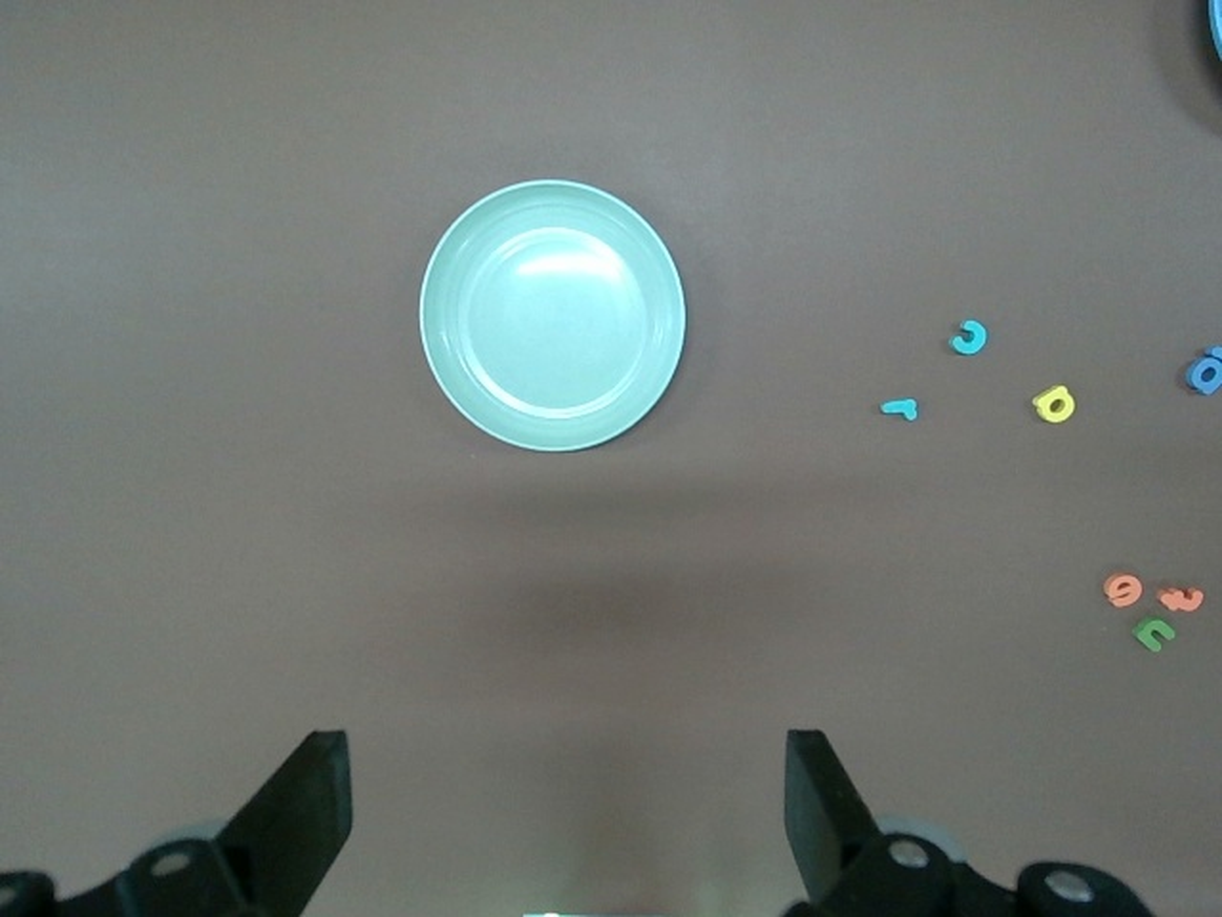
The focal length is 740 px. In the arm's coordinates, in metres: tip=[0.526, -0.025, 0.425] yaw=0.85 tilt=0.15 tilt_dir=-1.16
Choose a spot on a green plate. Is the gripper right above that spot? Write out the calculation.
Green plate: at (554, 316)
Where the gripper would land: (639, 423)
Gap right in the picture ≈ -0.063 m
Gap up in the picture ≈ 0.084 m
Picture right, in the arm's axes = (cos(yaw), sin(yaw)) = (cos(0.85), sin(0.85)) = (0.660, 0.751)
Picture up, in the arm's axes = (-sin(yaw), cos(yaw)) = (-0.751, 0.660)
Move = gap right × picture right + gap up × picture up = -0.063 × (0.660, 0.751) + 0.084 × (-0.751, 0.660) = (-0.105, 0.008) m
New position = tip + move = (0.526, -0.025) + (-0.105, 0.008) = (0.421, -0.017) m
Distance to move = √((-0.105)² + 0.008²) = 0.105 m
Lined up (within 0.02 m)? 0.105 ≥ 0.02, so no
